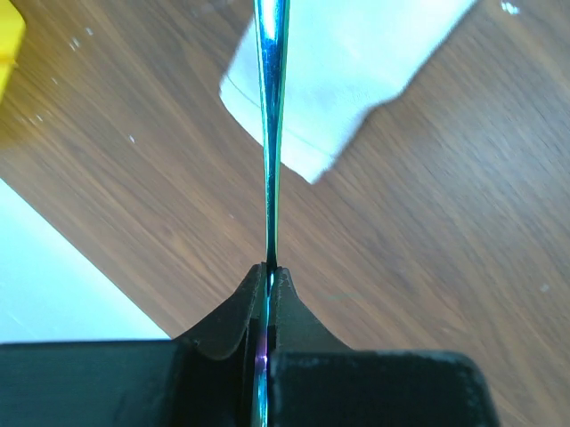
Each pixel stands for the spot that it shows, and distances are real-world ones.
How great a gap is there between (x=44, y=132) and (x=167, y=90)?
17.1 cm

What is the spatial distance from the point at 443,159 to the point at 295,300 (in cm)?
15.6

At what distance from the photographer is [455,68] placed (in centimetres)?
18.7

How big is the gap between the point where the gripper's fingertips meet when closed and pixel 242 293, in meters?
0.041

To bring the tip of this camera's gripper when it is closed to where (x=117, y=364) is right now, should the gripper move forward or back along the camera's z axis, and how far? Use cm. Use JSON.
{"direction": "back", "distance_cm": 11.6}

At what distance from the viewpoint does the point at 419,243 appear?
0.814 ft

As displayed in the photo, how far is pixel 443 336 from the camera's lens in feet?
0.927

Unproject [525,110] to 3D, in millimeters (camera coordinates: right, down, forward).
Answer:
(127, -57, 185)

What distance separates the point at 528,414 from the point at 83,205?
18.65 inches

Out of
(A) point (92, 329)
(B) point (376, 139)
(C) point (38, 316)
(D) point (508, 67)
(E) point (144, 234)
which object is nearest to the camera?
(D) point (508, 67)

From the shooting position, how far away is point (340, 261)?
0.284m

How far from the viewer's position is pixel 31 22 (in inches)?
10.99

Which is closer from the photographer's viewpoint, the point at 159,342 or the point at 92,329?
the point at 159,342

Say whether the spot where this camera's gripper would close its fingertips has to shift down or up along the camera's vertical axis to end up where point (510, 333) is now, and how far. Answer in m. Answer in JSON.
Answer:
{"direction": "down", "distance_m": 0.063}

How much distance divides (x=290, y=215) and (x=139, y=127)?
0.149 metres

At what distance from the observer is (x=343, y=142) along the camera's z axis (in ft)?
0.674

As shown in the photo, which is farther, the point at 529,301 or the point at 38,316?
the point at 38,316

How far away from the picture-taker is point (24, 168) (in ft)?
1.266

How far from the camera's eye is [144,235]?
0.365 meters

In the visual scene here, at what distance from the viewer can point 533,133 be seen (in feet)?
0.618

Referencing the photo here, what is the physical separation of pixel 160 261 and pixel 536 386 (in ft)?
1.191

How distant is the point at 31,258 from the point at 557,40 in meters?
0.533

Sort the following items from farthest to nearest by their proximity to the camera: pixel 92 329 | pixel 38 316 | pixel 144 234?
pixel 92 329
pixel 38 316
pixel 144 234

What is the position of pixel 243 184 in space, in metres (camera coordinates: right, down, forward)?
(-0.038, -0.026, 0.281)

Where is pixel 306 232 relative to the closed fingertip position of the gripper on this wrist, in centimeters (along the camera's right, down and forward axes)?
(2.1, -1.1, 13.3)

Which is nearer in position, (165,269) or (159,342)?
(159,342)

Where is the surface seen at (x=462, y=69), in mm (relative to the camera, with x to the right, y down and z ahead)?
(93, -79, 186)
